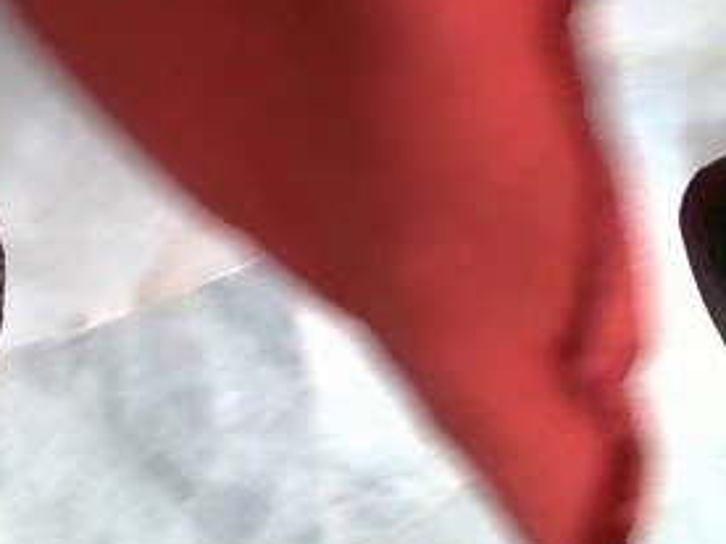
camera to the spot at pixel [9, 153] distance pls
(in m) Leave out the unit. 0.642
camera to the spot at pixel [374, 508] distance pls
(in m) Leave out the unit. 0.740
camera to the spot at pixel [356, 540] distance pls
(in m) Leave out the unit. 0.740
camera to the spot at pixel [679, 67] distance pls
(in m) Leave out the unit. 0.775
camera to the spot at pixel [69, 198] distance pls
(in m) Leave out the unit. 0.656
camera to the spot at pixel [679, 119] distance pls
(in m) Leave out the unit. 0.772
Please estimate how far the spot at pixel [374, 508] lies from the spot at pixel [356, 540]. (in m) Leave out the unit. 0.024
Quick one: depth of the spot at pixel [169, 511] (m)? Leave out the unit. 0.703
